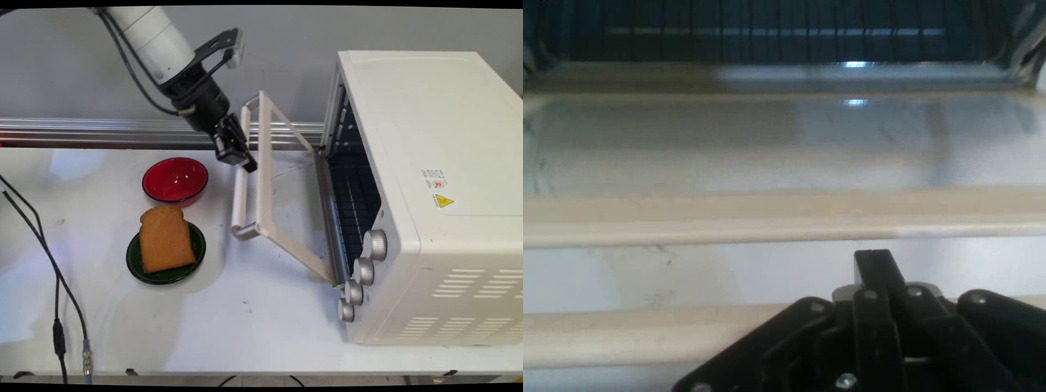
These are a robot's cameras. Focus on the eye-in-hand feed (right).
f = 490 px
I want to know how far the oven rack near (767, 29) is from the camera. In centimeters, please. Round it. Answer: 44 cm
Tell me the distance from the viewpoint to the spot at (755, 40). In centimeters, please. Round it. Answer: 44 cm
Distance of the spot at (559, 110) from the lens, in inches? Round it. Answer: 17 in
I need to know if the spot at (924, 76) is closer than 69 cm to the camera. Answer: yes
